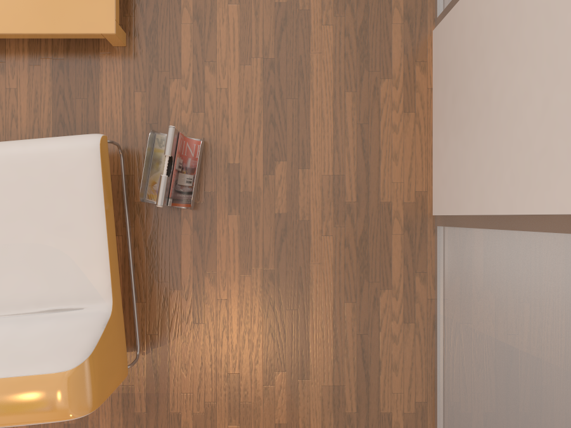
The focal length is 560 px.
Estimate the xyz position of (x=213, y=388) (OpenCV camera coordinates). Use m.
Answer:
(-0.27, 0.66, 2.12)

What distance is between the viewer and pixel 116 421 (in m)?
2.11

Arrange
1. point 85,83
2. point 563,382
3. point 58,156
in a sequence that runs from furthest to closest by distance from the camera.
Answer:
point 85,83 → point 58,156 → point 563,382

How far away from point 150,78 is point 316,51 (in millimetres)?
638

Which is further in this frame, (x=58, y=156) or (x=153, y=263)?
(x=153, y=263)

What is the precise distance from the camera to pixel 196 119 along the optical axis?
2.13 m

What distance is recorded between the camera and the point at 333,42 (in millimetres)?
2139

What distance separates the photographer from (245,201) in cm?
213

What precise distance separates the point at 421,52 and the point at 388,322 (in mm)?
1031

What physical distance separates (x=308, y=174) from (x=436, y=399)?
38.4 inches

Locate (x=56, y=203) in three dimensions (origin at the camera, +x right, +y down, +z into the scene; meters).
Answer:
(-0.72, -0.03, 1.76)

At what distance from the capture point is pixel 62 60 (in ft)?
6.94

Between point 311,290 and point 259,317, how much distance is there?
0.22 meters

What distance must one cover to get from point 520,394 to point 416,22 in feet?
4.54

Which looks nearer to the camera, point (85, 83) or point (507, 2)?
point (507, 2)

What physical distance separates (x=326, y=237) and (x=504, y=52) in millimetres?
924

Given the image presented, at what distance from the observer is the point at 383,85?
2.14 meters

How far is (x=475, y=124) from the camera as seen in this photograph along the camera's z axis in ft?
5.57

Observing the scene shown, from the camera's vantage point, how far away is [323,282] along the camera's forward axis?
2135 millimetres

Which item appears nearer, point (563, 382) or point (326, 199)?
point (563, 382)

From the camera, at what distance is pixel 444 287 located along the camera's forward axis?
206 cm

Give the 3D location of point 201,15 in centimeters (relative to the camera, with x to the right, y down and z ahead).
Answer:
(-32, -75, 213)

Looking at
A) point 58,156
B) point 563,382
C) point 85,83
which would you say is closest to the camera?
point 563,382
